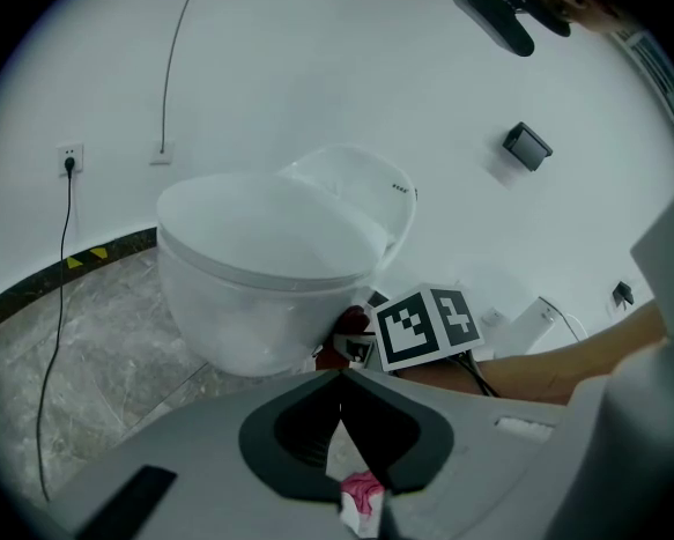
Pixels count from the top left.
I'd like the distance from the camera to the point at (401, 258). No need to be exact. 0.81 meters
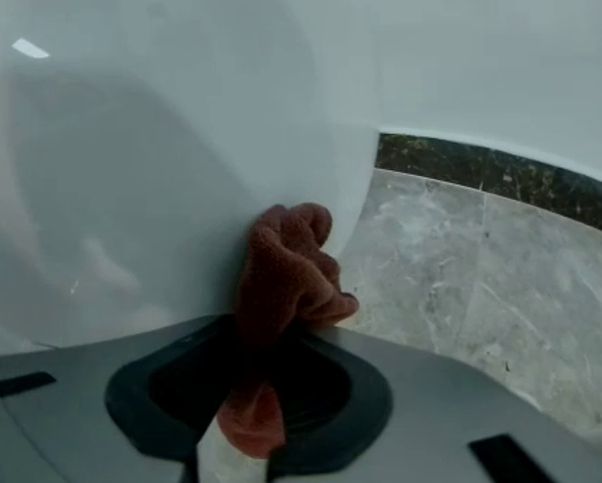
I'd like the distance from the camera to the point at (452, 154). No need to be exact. 0.38 meters
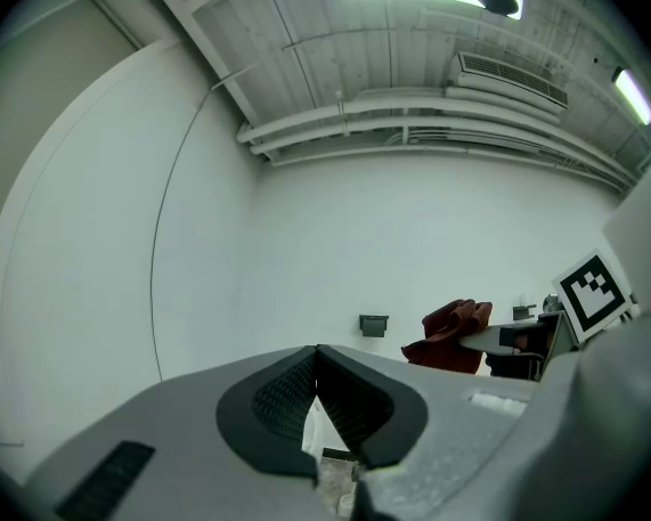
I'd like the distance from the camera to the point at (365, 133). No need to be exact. 1.65 meters
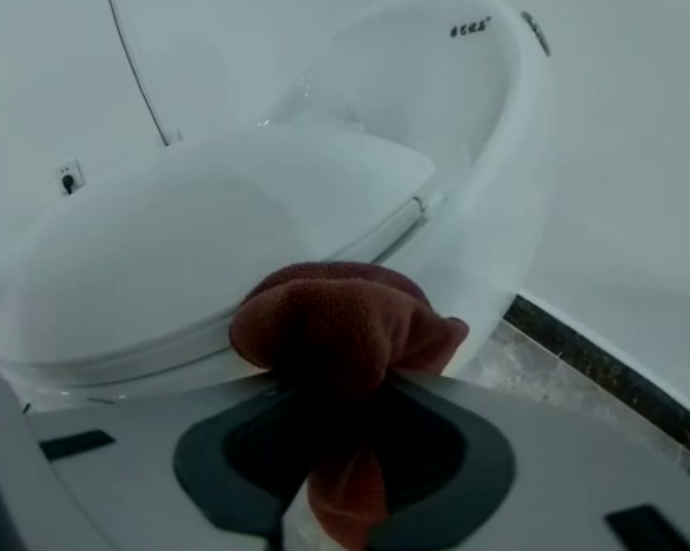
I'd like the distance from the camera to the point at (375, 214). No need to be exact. 0.14 meters
